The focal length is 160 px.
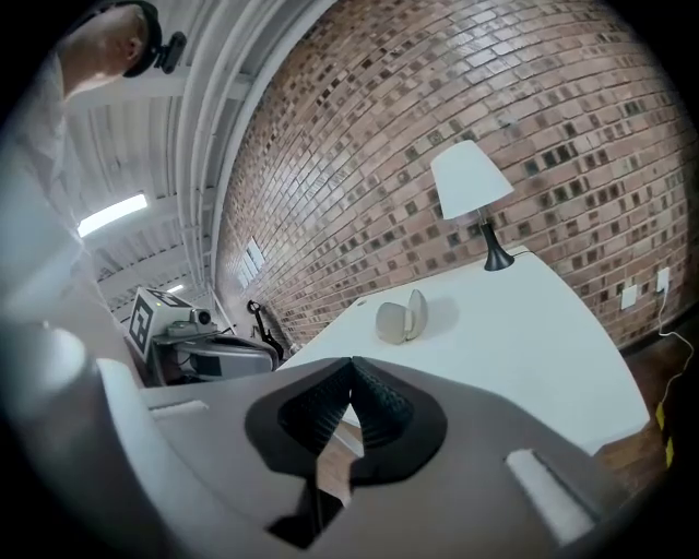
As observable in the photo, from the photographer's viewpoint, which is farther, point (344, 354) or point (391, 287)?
point (391, 287)

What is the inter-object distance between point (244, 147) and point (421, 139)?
1478mm

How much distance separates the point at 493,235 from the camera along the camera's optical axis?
38.3cm

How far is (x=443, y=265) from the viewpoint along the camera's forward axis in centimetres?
60.3

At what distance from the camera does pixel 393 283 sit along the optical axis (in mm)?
772

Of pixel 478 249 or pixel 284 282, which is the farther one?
pixel 284 282

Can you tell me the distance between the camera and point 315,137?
0.691 meters

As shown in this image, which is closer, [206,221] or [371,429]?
[371,429]

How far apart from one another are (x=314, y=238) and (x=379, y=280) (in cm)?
47.2

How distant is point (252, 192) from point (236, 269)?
59.03 inches

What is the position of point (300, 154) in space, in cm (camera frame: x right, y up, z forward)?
(-28.3, 68.9, 78.3)

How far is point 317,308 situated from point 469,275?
1.039 m

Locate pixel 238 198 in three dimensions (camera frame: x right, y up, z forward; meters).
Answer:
(-1.159, 0.809, 1.412)

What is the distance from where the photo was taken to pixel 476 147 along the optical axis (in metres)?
0.288

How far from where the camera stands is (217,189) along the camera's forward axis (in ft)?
5.673

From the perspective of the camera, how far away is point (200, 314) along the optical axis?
0.161 meters

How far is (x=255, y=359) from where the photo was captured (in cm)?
12.6
